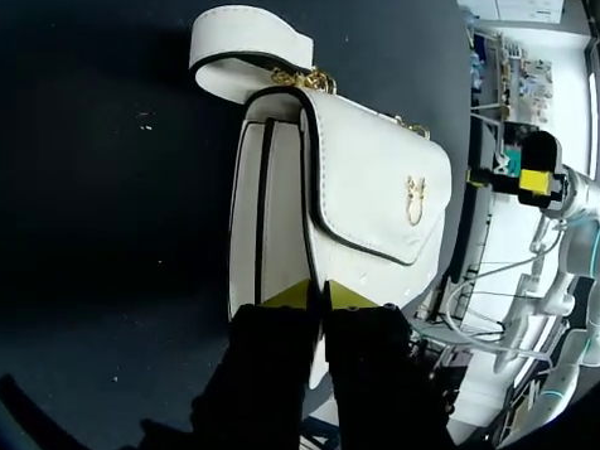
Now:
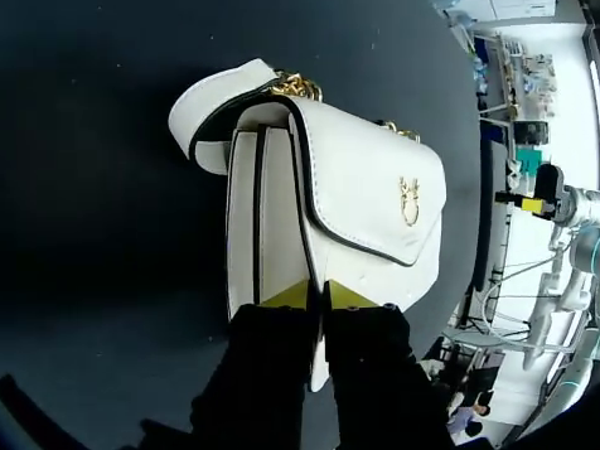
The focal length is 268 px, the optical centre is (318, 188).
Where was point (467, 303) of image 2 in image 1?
[438, 298]
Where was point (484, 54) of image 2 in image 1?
[482, 52]
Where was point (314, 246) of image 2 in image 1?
moved
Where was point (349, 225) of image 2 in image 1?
moved
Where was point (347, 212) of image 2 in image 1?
moved
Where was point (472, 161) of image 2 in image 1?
[460, 122]
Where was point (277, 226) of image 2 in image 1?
moved
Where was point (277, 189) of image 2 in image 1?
moved
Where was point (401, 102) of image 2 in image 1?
out of view
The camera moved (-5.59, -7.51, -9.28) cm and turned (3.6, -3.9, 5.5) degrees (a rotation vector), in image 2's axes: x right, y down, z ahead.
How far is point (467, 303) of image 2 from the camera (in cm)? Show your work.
Match in image 1: (438, 298)
Lens distortion: too large to triangulate
Depth by eye ≈ 430.0 cm
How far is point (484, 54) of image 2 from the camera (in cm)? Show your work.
Match in image 1: (482, 52)
Lens distortion: too large to triangulate
Depth by eye ≈ 351.0 cm
